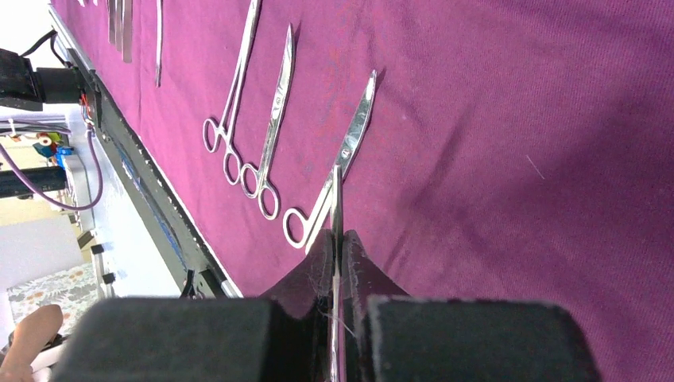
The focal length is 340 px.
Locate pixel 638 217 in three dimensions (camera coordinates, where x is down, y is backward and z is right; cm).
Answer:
(0.7, -10.6, 9.3)

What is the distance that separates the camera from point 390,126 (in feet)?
0.545

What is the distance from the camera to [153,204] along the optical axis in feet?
1.571

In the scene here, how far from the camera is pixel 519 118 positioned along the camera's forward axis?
0.409 ft

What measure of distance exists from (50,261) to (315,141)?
2.777 meters

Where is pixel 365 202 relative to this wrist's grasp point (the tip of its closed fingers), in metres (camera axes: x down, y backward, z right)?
(-0.014, -0.039, 0.014)

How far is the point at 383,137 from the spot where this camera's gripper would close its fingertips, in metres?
0.056

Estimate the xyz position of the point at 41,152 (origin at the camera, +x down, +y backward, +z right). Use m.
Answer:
(-0.125, -0.996, -0.876)

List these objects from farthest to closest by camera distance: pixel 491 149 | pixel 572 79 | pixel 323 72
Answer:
pixel 323 72 > pixel 491 149 > pixel 572 79

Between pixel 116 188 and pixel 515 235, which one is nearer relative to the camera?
pixel 515 235

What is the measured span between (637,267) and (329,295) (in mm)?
102

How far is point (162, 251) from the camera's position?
19.19 inches

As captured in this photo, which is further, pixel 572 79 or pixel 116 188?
pixel 116 188

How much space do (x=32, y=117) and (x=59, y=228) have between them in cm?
191.0

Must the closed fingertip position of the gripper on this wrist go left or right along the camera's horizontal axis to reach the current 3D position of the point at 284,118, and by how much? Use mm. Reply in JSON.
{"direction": "left", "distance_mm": 36}

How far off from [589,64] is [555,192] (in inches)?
1.69

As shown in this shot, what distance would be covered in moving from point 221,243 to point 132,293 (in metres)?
0.542

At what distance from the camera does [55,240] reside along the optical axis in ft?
7.581

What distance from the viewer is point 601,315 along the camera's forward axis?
4.66 inches

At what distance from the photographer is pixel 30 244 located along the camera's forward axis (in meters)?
2.233

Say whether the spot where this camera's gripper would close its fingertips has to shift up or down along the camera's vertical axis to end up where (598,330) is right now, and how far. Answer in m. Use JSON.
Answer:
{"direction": "down", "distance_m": 0.030}

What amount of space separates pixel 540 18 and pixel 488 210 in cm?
7.1

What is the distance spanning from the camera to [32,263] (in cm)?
215.7

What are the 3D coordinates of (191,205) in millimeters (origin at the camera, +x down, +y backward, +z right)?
(12, -372, -161)

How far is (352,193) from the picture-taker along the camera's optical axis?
0.195 meters

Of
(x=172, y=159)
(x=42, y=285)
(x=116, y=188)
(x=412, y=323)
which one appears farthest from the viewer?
(x=42, y=285)
